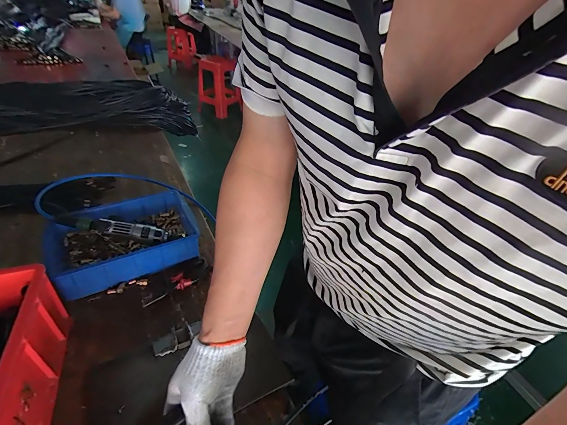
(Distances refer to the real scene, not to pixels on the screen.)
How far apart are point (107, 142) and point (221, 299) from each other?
0.99 metres

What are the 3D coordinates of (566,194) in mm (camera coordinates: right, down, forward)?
(133, -8, 143)

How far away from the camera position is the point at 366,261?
27.6 centimetres

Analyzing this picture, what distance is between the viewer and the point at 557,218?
5.87 inches

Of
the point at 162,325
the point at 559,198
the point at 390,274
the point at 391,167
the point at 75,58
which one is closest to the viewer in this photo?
the point at 559,198

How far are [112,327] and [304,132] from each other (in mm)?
537

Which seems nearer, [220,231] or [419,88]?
[419,88]

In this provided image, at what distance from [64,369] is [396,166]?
605mm

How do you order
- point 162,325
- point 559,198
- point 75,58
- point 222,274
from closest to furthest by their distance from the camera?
point 559,198, point 222,274, point 162,325, point 75,58

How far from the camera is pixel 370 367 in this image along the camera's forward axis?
460mm

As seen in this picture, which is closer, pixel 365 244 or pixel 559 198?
pixel 559 198

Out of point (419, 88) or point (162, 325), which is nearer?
point (419, 88)

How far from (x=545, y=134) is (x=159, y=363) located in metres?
0.58

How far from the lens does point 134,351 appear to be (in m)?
0.53

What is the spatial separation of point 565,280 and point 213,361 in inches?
13.84

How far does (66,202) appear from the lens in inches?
32.59

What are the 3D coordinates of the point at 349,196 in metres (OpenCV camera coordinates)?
(0.056, -0.013, 0.255)

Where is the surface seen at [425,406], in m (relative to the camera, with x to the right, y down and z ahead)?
(0.191, 0.261, 0.407)

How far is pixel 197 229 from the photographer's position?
2.316ft

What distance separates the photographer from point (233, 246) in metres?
0.40

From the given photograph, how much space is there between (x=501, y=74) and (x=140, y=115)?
134.8cm

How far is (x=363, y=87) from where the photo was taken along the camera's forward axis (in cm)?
20.4

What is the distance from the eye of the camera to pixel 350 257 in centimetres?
29.2
